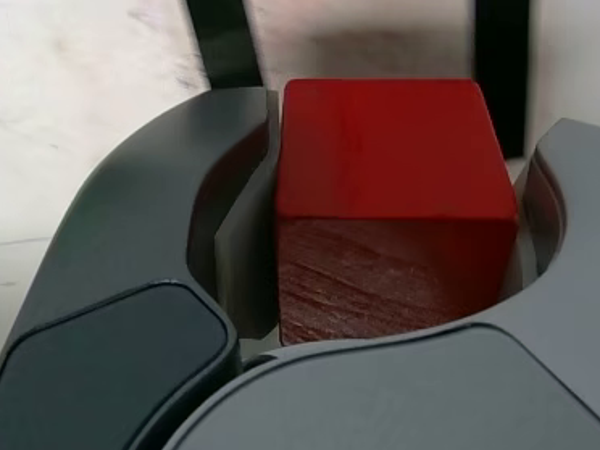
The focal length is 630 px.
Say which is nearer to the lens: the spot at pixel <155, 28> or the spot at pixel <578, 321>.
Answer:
It looks like the spot at pixel <578, 321> is nearer.
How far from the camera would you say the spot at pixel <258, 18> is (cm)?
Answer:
It's 17.6 cm away.
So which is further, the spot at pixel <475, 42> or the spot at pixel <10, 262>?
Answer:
The farther one is the spot at pixel <10, 262>.
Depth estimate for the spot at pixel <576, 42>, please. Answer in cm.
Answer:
About 18.5 cm from the camera.
